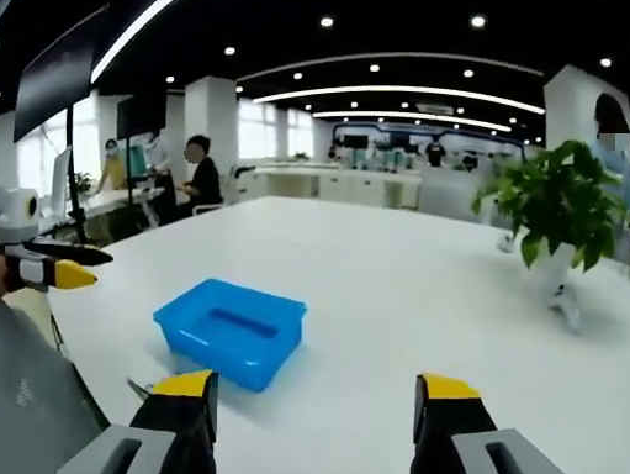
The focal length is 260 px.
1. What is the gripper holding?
The gripper isn't holding anything; its jaws are open and empty.
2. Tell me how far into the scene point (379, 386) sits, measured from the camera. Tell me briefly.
I'd say 246mm.
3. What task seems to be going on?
Reaching toward items on a table
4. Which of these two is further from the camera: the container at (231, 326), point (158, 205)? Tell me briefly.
Point (158, 205) lies farther out.
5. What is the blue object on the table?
It is a shallow, open plastic bin.
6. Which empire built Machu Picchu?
The Inca Empire
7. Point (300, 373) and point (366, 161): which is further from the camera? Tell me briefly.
Farther: point (366, 161)
